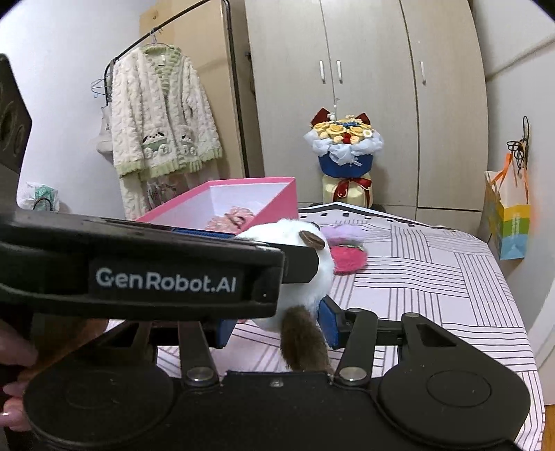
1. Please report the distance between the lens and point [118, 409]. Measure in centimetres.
Its depth is about 4 cm.
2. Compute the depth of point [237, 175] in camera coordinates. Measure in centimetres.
Maybe 139 cm.
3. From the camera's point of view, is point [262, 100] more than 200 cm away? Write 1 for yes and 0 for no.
0
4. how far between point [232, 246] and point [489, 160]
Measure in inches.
Just about 50 in.
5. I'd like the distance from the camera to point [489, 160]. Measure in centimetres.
Roughly 81 cm.
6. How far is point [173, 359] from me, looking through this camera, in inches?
10 in, roughly.
